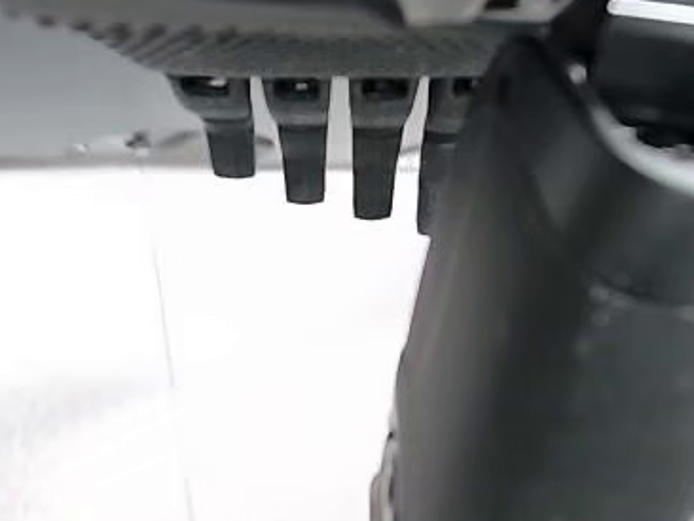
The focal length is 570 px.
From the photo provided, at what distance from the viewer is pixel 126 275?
0.628 metres

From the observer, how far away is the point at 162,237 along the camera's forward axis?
0.662m

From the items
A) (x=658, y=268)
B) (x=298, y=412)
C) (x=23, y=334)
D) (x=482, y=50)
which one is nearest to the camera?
(x=658, y=268)

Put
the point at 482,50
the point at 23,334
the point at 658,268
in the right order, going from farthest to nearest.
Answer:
the point at 23,334, the point at 482,50, the point at 658,268

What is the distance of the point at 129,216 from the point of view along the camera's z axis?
2.091ft

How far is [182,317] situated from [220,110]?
575 mm

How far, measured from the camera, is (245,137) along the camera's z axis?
146mm

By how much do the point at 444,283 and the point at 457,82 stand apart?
0.059m

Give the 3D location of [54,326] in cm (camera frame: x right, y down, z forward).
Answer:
(-29.0, 6.5, 57.1)

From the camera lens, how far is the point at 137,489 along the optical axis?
2.014 feet

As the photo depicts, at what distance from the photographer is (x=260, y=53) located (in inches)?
3.09

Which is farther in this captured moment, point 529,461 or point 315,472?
point 315,472

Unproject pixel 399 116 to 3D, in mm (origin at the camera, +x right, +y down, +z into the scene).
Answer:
(13, -34, 134)

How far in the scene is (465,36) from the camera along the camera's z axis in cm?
6.3

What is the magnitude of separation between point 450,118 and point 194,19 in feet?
0.233

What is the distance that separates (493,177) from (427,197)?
8.9 centimetres

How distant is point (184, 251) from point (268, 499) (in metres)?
0.329

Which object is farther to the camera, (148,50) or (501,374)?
(148,50)

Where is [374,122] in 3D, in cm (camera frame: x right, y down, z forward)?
(0.7, -3.4, 13.8)

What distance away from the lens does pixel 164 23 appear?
6.6 centimetres

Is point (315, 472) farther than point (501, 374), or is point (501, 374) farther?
point (315, 472)

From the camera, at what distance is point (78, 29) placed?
0.230 ft
